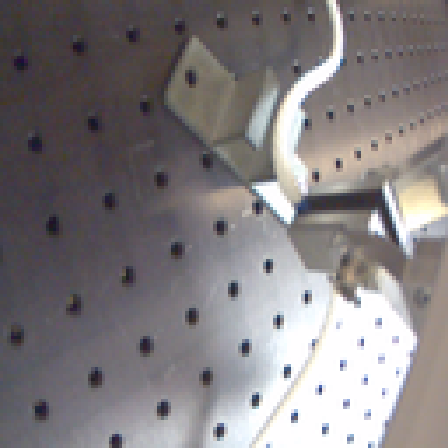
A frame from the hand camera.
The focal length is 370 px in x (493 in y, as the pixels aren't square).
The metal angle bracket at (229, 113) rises 2.9 centimeters from the table.
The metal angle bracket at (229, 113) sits 16.6 centimeters from the camera.
